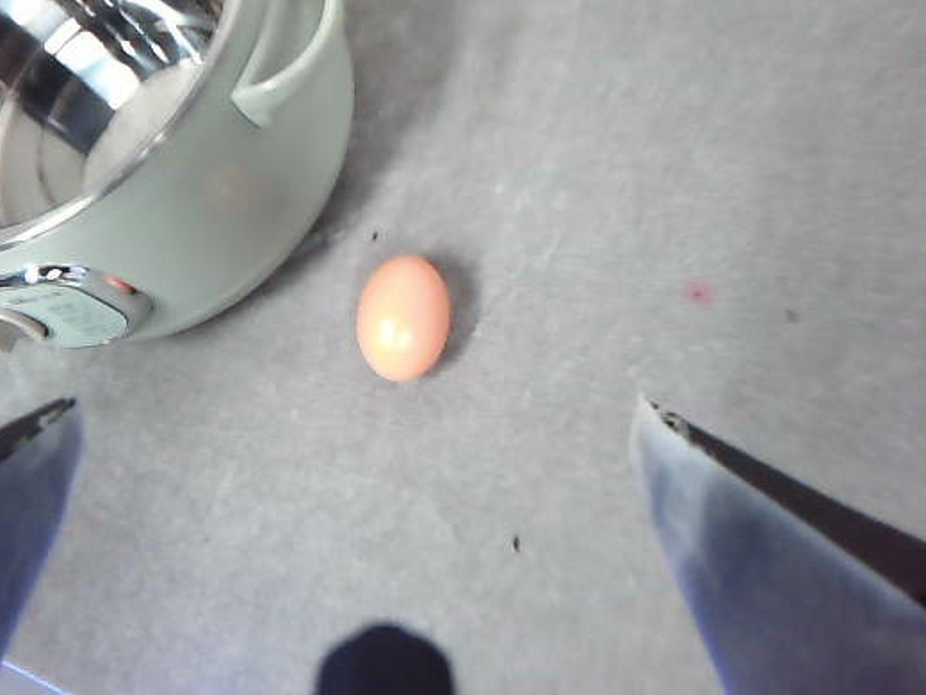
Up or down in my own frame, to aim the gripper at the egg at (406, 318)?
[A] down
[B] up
[A]
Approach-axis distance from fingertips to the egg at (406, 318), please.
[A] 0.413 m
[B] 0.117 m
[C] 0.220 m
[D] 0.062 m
[C]
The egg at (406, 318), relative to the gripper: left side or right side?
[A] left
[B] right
[B]
